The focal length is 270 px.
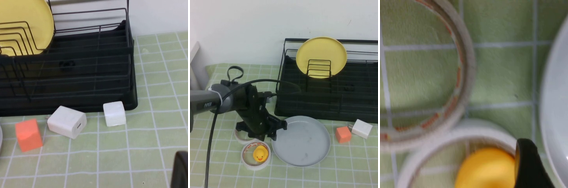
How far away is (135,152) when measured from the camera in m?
0.445

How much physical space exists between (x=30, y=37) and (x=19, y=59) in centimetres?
20.6

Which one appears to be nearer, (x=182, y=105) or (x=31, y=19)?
(x=182, y=105)

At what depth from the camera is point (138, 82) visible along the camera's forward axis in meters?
0.582

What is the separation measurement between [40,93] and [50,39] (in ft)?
0.537

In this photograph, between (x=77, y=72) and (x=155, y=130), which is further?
(x=77, y=72)

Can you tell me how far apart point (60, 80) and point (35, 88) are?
57mm

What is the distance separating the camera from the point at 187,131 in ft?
1.545

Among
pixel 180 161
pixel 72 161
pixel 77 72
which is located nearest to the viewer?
pixel 180 161

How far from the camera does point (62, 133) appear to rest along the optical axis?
18.84 inches

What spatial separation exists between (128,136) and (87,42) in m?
0.315

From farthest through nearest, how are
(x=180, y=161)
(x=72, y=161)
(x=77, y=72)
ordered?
(x=77, y=72) > (x=72, y=161) > (x=180, y=161)

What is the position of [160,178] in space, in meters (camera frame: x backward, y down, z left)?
(-0.407, 0.126, -0.099)

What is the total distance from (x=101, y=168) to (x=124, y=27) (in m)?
0.424

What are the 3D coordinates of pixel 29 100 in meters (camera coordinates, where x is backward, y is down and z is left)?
(-0.520, 0.013, 0.123)

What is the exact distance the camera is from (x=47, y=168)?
0.435 metres

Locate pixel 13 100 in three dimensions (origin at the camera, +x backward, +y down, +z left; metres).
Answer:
(-0.524, 0.012, 0.156)

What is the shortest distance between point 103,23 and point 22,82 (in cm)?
31.9

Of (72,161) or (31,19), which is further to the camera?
(31,19)

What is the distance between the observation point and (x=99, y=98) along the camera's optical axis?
50.6 centimetres

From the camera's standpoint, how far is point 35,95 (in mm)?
530

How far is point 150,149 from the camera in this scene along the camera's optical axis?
1.469 feet

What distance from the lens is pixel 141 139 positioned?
46.3cm
